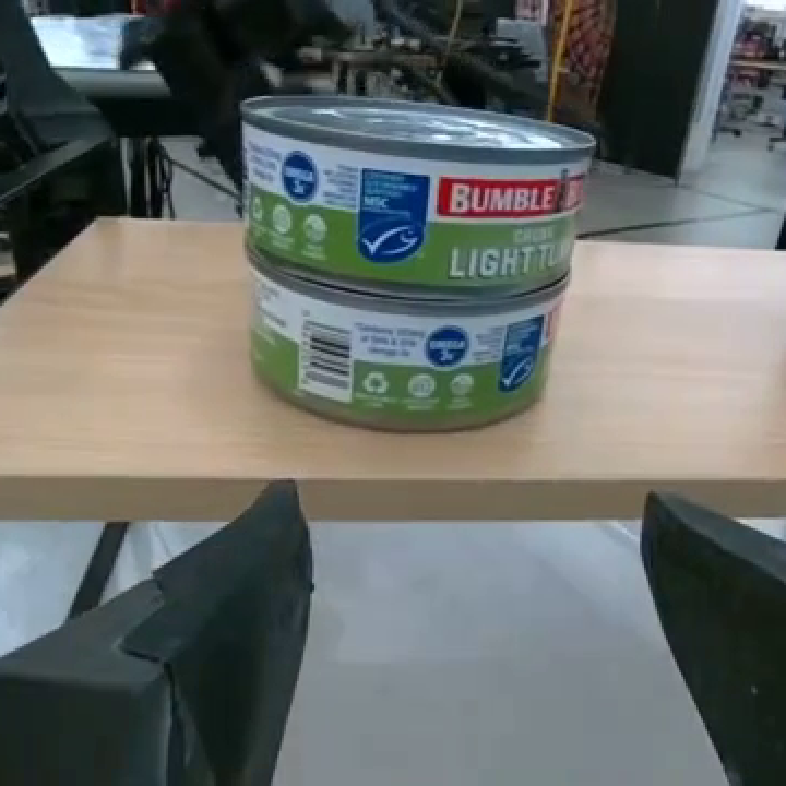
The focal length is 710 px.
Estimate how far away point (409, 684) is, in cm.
28.8
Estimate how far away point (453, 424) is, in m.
0.170
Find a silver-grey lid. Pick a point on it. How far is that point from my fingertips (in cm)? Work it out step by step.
Where the fingertips would meet: pixel (486, 516), depth ≈ 10.9 cm
Silver-grey lid: pixel (448, 140), depth ≈ 14.0 cm
Forward = object depth − fingertip depth = 14.0 − 10.9 = 3.1 cm
Right of the fingertips ≈ -0.4 cm
Down from the fingertips ≈ -6.9 cm
Straight-line distance = √(forward² + right² + down²) = √(3.1² + (-0.4)² + (-6.9)²) = 7.6 cm
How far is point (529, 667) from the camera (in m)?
0.300
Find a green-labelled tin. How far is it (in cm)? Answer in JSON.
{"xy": [415, 197], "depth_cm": 14.2}
